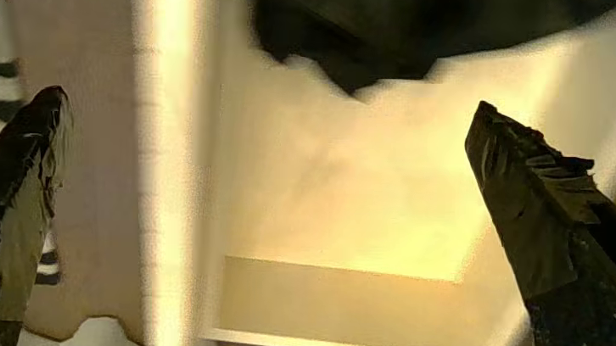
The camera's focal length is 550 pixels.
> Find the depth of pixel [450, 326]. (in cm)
40.9 centimetres.
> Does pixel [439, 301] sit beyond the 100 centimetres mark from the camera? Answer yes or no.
No.
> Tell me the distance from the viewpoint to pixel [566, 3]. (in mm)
219 millimetres.
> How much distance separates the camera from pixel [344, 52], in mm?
236 millimetres.
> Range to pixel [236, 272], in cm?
40.9 centimetres.
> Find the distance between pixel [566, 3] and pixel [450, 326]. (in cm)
25.6 centimetres.
